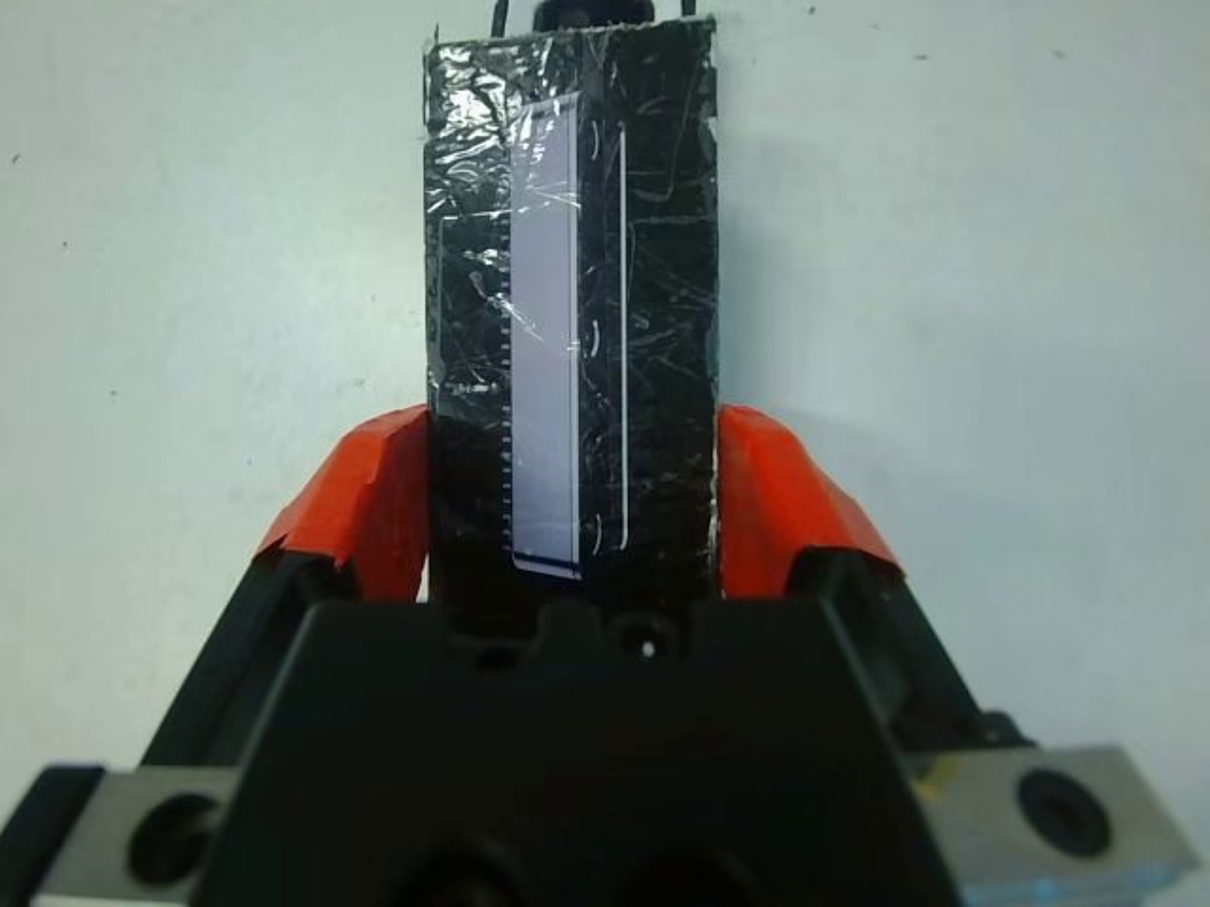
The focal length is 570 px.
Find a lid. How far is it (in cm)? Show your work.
Location: (570, 284)
Endpoints: (427, 320), (715, 315)
Size in pixels = sqrt((715 - 427)**2 + (320 - 315)**2) = 288 px
True size ~ 5.7 cm
Depth = focal length * true size / size in pixels = 570 * 5.7 / 288 = 11.3 cm
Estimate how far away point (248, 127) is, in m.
0.164
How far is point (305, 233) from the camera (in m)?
0.157
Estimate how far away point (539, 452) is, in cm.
11.4
